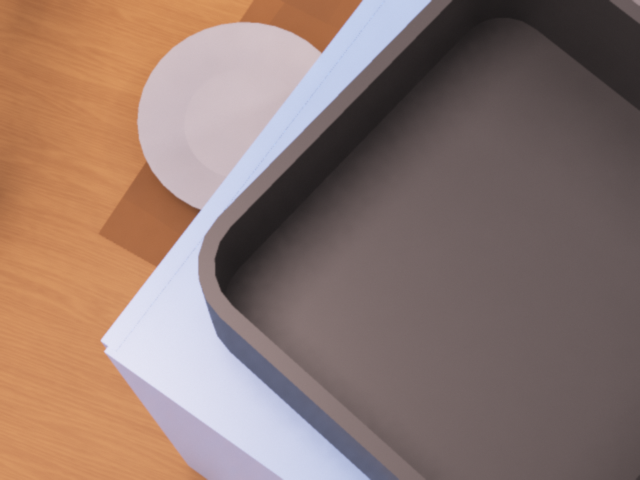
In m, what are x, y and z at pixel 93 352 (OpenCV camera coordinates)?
(-0.212, 0.105, 1.143)

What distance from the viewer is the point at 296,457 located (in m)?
0.629

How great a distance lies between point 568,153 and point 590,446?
16.2cm

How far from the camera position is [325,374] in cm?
63.9

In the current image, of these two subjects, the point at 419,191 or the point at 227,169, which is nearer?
the point at 419,191

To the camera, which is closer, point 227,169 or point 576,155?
point 576,155

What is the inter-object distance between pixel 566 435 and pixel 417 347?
8.9cm

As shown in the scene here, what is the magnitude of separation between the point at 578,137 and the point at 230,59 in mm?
605

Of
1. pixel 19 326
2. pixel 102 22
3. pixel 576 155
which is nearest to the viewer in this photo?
pixel 576 155

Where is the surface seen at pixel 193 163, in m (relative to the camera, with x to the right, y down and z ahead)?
(-0.123, -0.075, 1.193)

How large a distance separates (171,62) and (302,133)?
0.641 metres

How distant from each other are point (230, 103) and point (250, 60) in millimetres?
50

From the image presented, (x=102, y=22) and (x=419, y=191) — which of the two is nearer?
(x=419, y=191)

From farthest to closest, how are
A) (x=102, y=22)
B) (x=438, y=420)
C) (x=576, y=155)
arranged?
(x=102, y=22), (x=576, y=155), (x=438, y=420)

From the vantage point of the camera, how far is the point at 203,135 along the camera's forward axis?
1.204 m

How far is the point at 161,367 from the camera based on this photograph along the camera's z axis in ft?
2.108

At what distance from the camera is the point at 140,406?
44.41 inches

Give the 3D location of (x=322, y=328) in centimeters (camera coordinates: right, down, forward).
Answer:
(0.1, 4.7, 64.7)

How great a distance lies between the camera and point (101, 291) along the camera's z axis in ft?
3.807

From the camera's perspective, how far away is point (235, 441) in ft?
2.072

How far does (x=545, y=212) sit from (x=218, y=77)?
61.7 centimetres

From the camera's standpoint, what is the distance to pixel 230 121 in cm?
120.9

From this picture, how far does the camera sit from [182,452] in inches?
39.03
